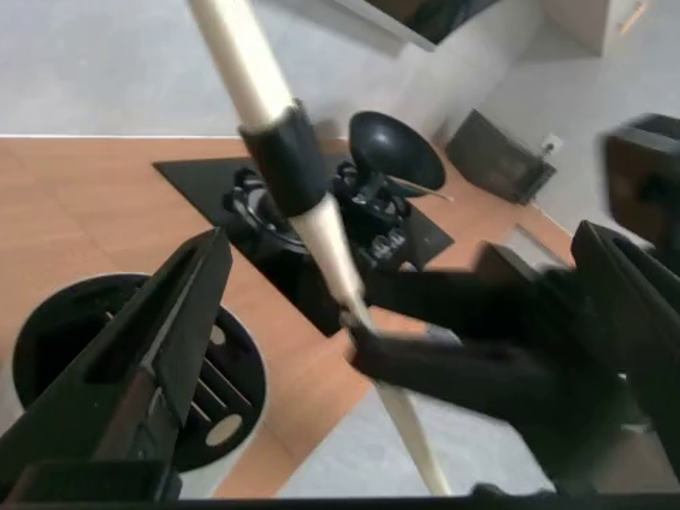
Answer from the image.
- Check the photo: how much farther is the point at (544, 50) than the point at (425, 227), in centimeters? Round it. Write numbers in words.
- forty-four centimetres
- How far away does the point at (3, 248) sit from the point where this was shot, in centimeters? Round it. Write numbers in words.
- fifty-two centimetres
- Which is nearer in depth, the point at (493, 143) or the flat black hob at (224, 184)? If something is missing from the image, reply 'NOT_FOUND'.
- the flat black hob at (224, 184)
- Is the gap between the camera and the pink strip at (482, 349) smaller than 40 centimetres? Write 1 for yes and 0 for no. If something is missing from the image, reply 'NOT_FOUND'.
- NOT_FOUND
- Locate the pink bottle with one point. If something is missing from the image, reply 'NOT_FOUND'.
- NOT_FOUND
